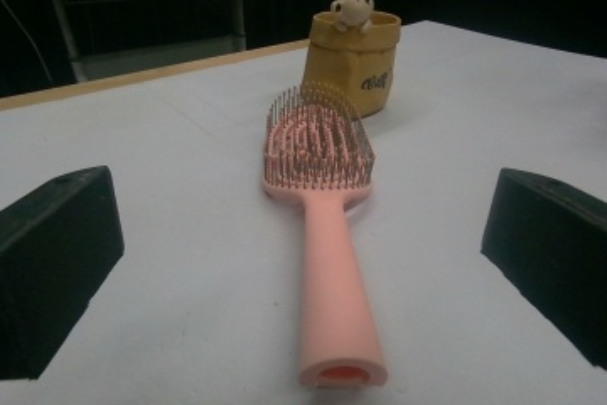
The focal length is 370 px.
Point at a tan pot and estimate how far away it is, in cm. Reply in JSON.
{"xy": [351, 54], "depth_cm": 29.0}
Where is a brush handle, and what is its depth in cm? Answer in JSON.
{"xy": [341, 351], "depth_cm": 11.8}
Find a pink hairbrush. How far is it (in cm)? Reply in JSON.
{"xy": [317, 149], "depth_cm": 23.3}
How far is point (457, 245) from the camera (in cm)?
20.2
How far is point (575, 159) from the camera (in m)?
0.278
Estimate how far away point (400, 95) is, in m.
0.378
